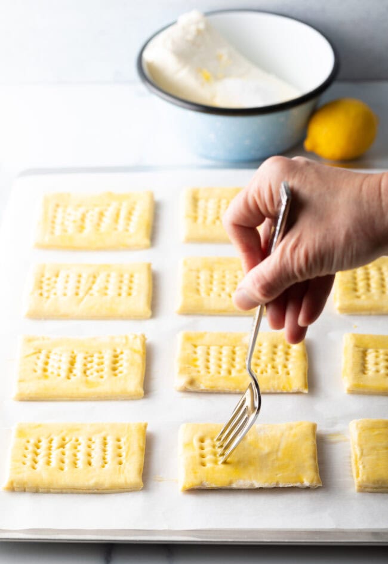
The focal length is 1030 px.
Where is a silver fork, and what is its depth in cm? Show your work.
Pixel: (253, 390)
Edges: (224, 461), (286, 182)
Apparent size = √((286 - 224)² + (461 - 182)²) = 286 px
Physical size ≈ 18.9 cm
Distance = focal length × physical size / apparent size = 1030 × 18.9 / 286 = 68.1 cm
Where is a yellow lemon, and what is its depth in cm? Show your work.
Pixel: (341, 129)
Edges: (304, 145), (376, 116)
Apparent size = √((376 - 304)² + (145 - 116)²) = 78 px
Physical size ≈ 6.6 cm
Distance = focal length × physical size / apparent size = 1030 × 6.6 / 78 = 87.2 cm
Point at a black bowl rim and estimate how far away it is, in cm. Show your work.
Pixel: (238, 110)
Edges: (141, 80), (336, 73)
Apparent size = √((336 - 141)² + (80 - 73)²) = 195 px
Physical size ≈ 15.9 cm
Distance = focal length × physical size / apparent size = 1030 × 15.9 / 195 = 84.0 cm
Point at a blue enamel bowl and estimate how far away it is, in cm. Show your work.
Pixel: (261, 122)
Edges: (185, 144), (322, 34)
Apparent size = √((322 - 185)² + (144 - 34)²) = 176 px
Physical size ≈ 15.0 cm
Distance = focal length × physical size / apparent size = 1030 × 15.0 / 176 = 87.8 cm
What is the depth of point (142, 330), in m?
0.772
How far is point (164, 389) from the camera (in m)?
0.737
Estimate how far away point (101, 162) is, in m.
0.925
